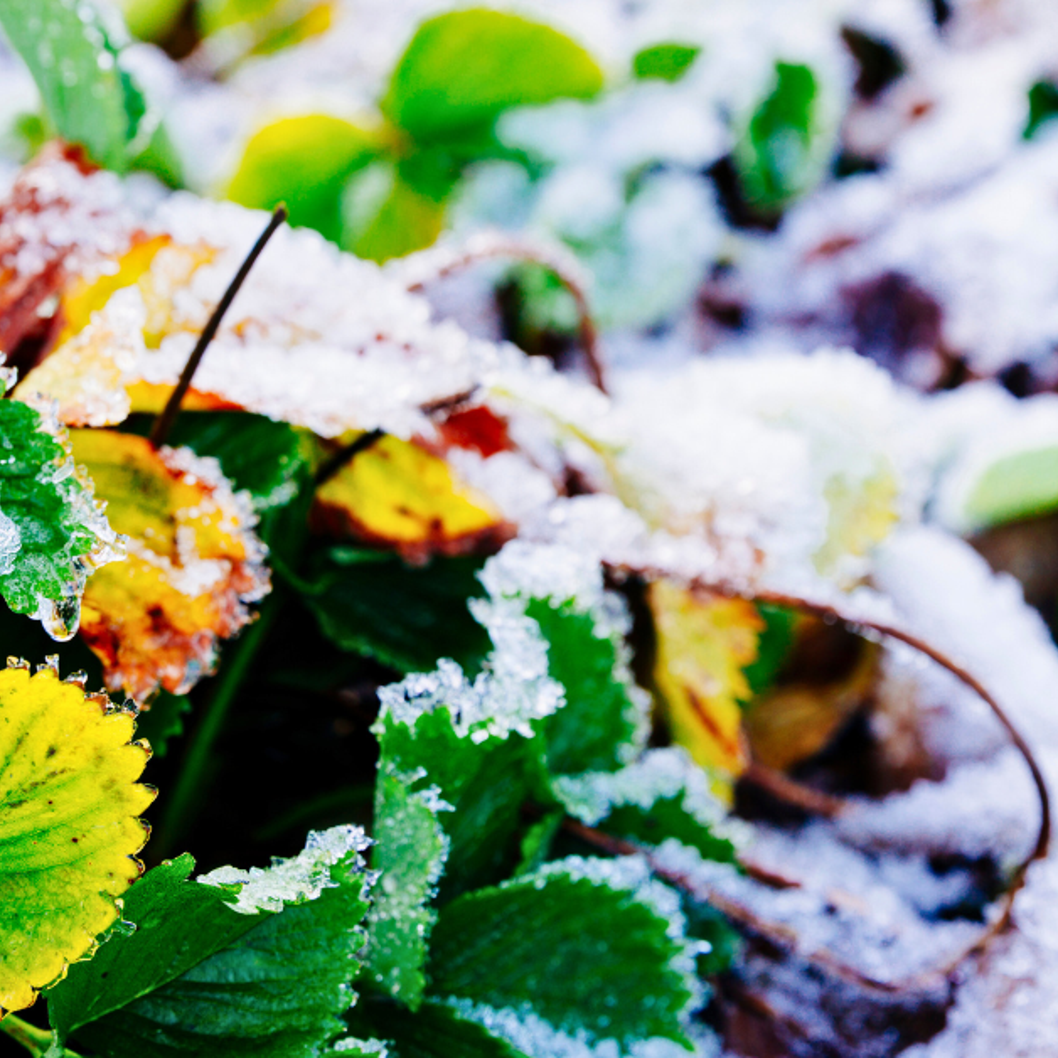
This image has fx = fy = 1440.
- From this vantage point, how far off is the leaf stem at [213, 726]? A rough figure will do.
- 0.17 m
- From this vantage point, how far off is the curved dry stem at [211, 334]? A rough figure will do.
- 0.15 m
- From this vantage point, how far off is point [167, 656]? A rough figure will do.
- 0.14 m
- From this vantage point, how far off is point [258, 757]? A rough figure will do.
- 0.19 m
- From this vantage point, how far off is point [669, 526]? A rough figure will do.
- 0.19 m
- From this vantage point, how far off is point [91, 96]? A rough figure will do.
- 0.20 m
